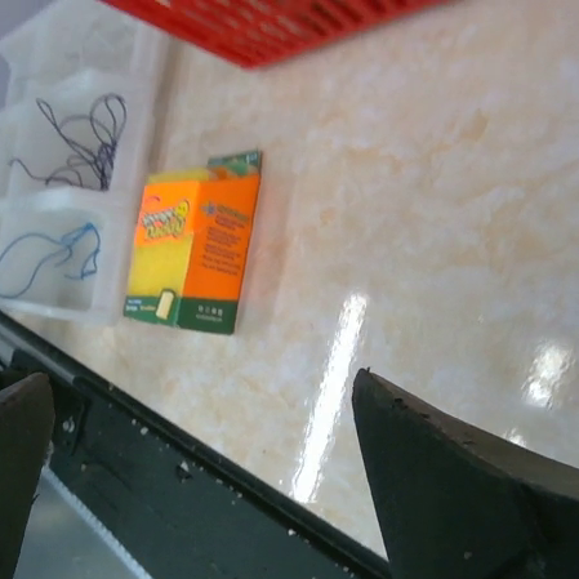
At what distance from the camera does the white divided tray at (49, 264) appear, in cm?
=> 61.6 centimetres.
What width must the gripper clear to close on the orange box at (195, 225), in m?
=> 0.096 metres.
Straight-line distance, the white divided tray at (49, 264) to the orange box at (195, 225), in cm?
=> 29.8 centimetres.
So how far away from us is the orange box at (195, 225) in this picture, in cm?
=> 38.4 centimetres.
